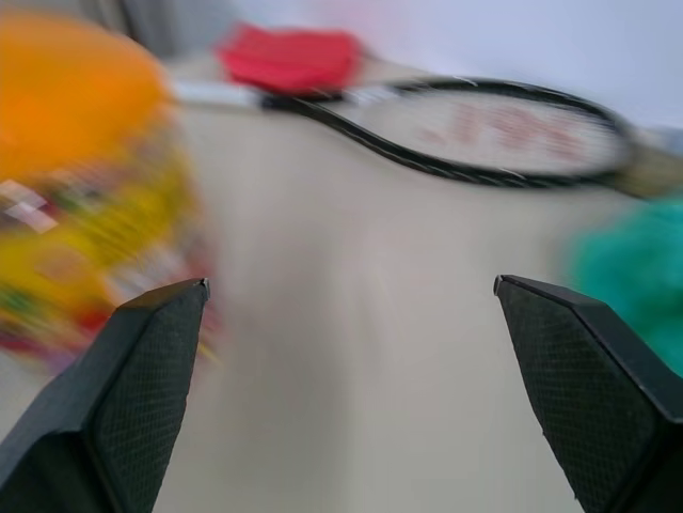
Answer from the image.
Which of the surface at column 543, row 335 and the surface at column 54, row 385 is at the front, depth-wise?
=> The nearer one is the surface at column 54, row 385.
Is the surface at column 108, row 348 nearer to the camera than the surface at column 520, row 338, or the other way round?
=> That would be the surface at column 108, row 348.
In this picture, how far from the camera is the surface at column 553, row 358?
=> Somewhere near 7.8 centimetres.
Report the point-to-point distance between the surface at column 543, row 335 and the surface at column 520, row 338.
=> My estimate is 1.1 centimetres.
Depth of the surface at column 614, row 452 from the viewer?
=> Maybe 6.2 centimetres.
